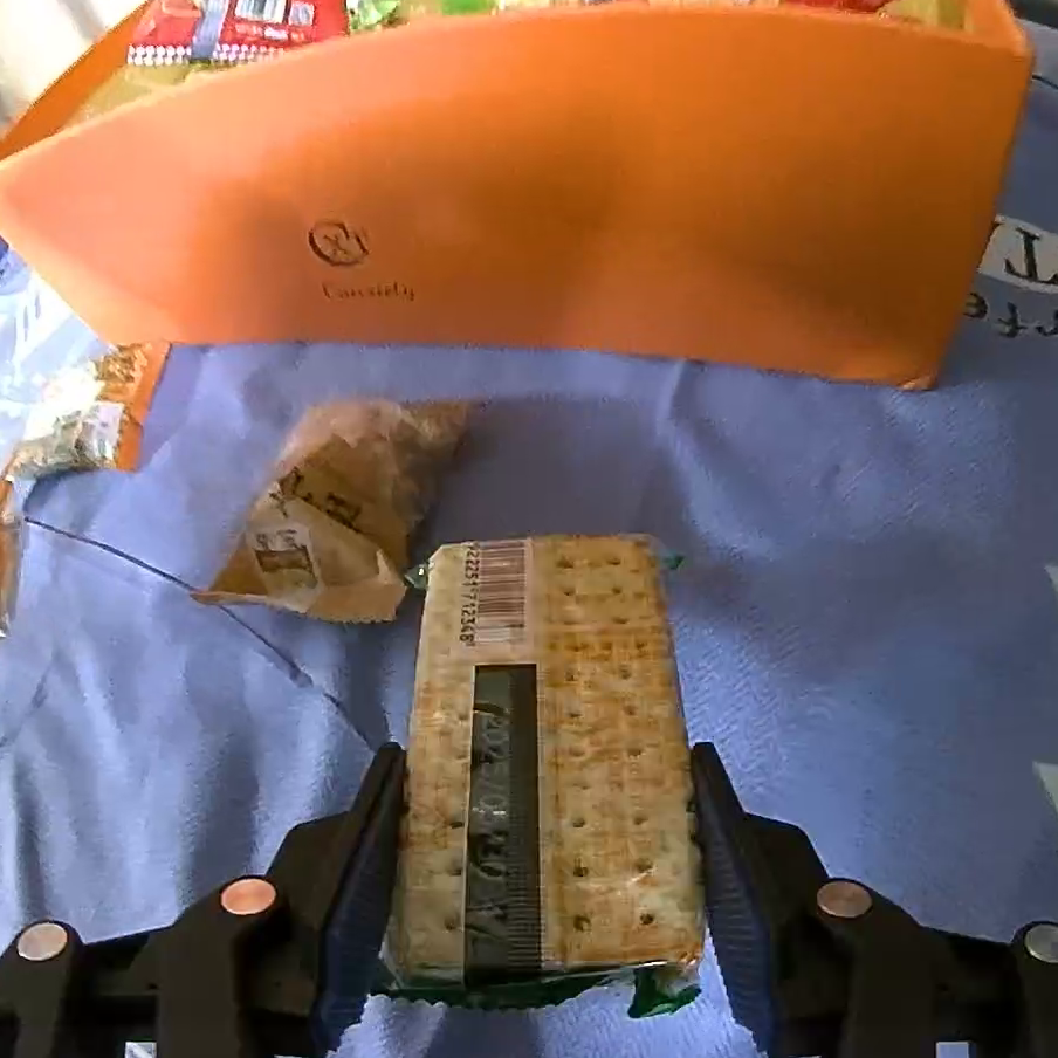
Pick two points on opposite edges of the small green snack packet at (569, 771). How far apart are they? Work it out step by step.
True size: about 4.5 cm
Edge pixels: (407, 762), (690, 779)
Apparent size = sqrt((690 - 407)^2 + (779 - 762)^2) = 284 px
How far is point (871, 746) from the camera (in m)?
0.16
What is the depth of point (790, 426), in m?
0.20
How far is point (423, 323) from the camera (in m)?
0.22
